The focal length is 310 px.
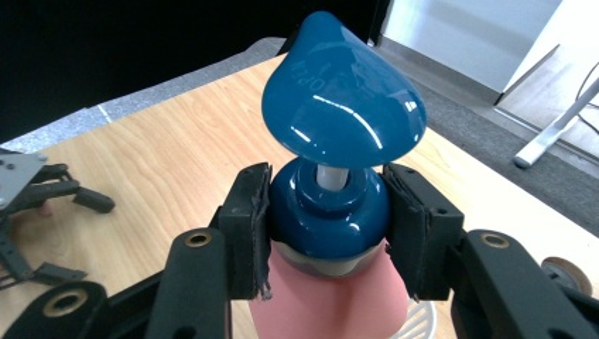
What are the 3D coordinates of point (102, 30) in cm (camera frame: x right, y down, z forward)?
(-65.3, -46.7, 101.4)

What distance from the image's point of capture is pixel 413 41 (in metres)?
1.730

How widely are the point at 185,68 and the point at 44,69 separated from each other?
1.591 ft

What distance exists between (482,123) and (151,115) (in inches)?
58.74

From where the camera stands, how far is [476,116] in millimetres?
1496

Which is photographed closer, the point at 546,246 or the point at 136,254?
the point at 136,254

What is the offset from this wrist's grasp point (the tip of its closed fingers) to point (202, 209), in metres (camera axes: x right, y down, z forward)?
(-0.126, 0.040, 0.263)

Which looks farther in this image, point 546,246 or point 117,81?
point 117,81

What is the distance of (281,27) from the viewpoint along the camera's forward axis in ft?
4.874

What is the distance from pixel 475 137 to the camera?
55.27 inches

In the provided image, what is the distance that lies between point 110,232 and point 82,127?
1.289 m

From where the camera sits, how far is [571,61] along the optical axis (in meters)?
1.807

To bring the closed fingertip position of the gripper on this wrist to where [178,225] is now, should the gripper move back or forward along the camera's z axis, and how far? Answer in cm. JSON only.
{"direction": "forward", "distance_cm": 24.8}

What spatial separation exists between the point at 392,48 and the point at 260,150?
1.683 metres

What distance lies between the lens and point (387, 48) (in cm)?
186.0

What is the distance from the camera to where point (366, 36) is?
1430 millimetres

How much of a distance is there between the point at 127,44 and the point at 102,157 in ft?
2.834

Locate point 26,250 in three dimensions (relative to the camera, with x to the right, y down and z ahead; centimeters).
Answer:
(-29.9, 8.9, 33.5)

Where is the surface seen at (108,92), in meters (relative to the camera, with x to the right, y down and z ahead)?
(-0.723, -0.296, 1.158)

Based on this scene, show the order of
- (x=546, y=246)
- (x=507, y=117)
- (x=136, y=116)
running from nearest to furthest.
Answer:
(x=546, y=246) < (x=136, y=116) < (x=507, y=117)

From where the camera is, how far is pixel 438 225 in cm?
7.0

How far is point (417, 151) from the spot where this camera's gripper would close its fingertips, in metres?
0.380

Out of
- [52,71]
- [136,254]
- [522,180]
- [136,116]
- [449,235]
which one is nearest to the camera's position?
[449,235]

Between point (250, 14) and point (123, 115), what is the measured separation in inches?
29.50

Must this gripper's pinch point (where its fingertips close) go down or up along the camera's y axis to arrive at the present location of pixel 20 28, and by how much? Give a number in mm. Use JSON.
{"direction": "up", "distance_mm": 417}

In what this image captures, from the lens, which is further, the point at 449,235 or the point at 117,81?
the point at 117,81

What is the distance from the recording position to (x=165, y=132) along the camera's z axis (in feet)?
1.505
